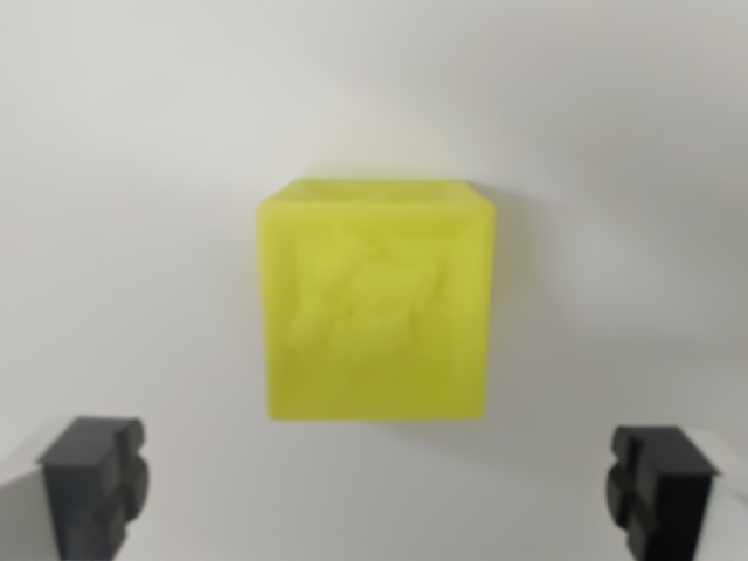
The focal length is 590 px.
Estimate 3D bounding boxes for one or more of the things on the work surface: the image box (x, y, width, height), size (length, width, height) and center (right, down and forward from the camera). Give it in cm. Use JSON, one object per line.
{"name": "yellow cube block", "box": [257, 179, 237, 241], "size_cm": [5.6, 5.4, 5.3], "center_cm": [0.1, 0.1, 16.7]}

